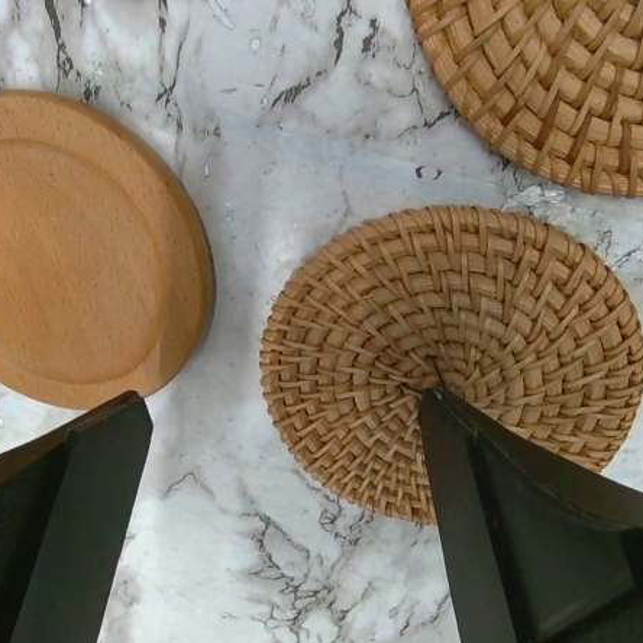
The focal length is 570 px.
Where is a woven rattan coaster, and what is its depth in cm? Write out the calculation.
Position in the image: (484, 299)
Endpoints: (270, 411), (629, 301)
Size in the image = sqrt((629 - 270)^2 + (411 - 301)^2) = 375 px
True size: about 9.7 cm
Depth = focal length * true size / size in the image = 570 * 9.7 / 375 = 14.7 cm
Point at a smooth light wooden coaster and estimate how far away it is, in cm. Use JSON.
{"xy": [55, 248], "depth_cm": 15.0}
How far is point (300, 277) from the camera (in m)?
0.145
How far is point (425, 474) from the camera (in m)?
0.165
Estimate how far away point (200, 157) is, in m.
0.140
